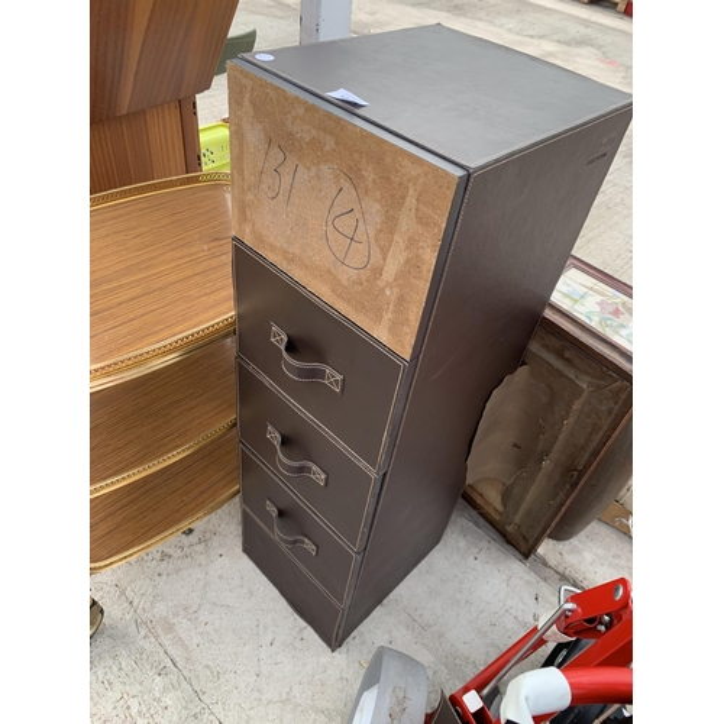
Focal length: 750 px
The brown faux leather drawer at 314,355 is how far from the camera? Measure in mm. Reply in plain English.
It's roughly 1170 millimetres from the lens.
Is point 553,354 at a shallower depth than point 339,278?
No.
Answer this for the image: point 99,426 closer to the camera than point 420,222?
No.
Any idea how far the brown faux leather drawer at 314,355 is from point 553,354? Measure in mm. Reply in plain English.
The distance is about 563 millimetres.
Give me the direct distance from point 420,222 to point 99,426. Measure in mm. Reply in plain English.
Roughly 860 millimetres in a straight line.
